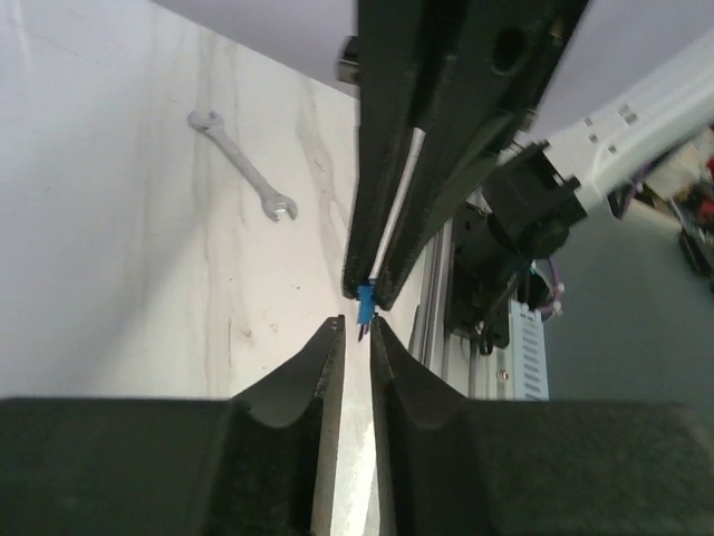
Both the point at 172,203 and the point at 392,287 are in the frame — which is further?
the point at 172,203

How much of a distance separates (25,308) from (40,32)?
13.38 inches

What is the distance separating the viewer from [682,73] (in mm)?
331

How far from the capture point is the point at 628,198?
714 millimetres

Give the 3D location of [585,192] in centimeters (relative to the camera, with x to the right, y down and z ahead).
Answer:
(19.0, -6.5, 36.4)

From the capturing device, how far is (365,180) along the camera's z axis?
12.9 cm

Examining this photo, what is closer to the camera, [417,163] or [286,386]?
[286,386]

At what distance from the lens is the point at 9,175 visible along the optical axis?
0.351 m

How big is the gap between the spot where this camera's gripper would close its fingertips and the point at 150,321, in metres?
0.232

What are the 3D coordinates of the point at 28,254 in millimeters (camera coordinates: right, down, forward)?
(-244, -12, 320)

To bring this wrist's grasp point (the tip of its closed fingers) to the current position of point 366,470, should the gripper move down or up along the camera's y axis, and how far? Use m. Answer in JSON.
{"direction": "down", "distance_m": 0.131}

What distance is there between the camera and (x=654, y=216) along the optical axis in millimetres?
764

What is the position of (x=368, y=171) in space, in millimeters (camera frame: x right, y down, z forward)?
(3, -29, 127)

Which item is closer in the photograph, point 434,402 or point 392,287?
point 434,402

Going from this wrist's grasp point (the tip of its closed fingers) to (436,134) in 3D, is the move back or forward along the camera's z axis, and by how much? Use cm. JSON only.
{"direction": "back", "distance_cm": 3.2}

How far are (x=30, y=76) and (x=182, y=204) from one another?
8.05 inches

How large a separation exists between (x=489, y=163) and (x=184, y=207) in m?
0.314

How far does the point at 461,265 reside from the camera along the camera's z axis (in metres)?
0.477

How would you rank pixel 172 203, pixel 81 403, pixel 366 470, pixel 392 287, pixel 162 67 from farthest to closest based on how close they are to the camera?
pixel 162 67
pixel 172 203
pixel 366 470
pixel 392 287
pixel 81 403

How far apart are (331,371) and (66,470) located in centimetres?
7.2

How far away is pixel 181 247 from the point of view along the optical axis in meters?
0.372

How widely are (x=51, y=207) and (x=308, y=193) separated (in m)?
0.230

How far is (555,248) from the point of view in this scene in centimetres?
40.7

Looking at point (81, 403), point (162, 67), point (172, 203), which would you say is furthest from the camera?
point (162, 67)

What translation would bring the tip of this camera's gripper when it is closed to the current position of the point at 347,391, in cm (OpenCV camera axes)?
(-0.2, 8.0, 20.2)

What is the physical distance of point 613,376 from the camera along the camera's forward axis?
1.590ft

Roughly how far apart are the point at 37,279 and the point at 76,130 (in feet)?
0.552
